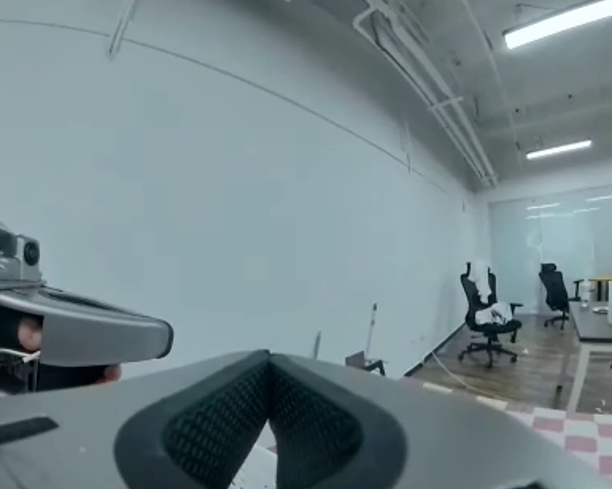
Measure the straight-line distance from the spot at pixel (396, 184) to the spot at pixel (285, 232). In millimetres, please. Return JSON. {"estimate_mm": 1373}
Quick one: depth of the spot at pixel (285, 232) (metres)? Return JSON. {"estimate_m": 1.218}
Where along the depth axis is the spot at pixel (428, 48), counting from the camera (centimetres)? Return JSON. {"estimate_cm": 183.3}
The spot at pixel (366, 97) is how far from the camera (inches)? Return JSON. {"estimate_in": 75.5}
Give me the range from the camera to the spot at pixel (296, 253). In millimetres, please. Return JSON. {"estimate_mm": 1263}
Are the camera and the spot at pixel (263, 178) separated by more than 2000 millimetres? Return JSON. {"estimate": false}
